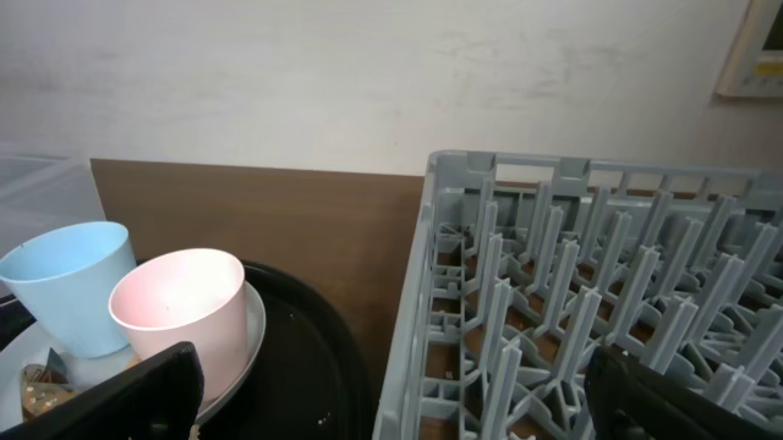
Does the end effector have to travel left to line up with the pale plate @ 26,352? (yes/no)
Yes.

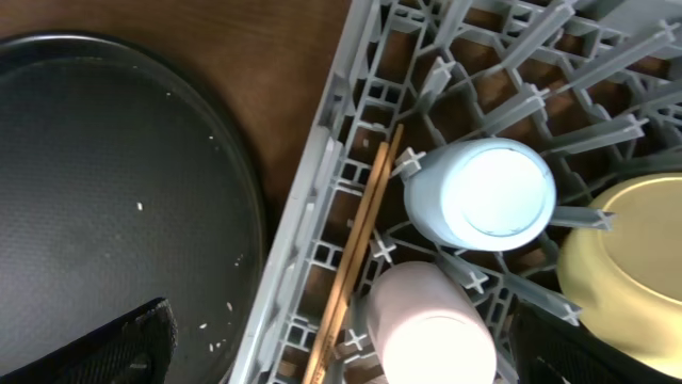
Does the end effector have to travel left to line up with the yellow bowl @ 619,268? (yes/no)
No.

